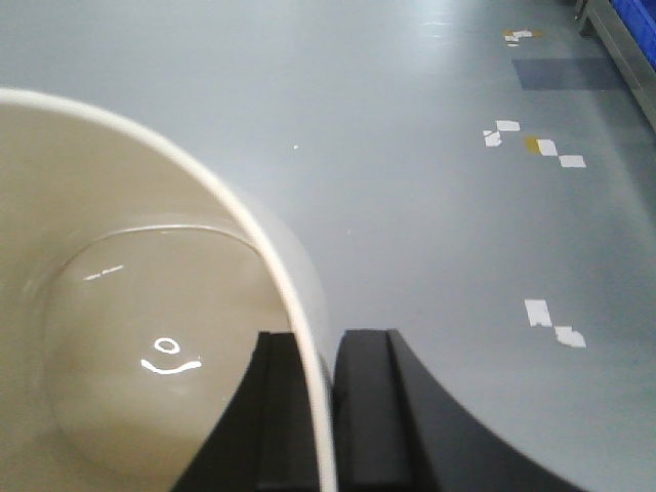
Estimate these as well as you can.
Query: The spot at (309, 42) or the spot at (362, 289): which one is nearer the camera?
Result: The spot at (362, 289)
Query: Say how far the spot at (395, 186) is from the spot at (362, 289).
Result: 1.2 feet
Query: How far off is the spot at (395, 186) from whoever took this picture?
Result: 4.7 feet
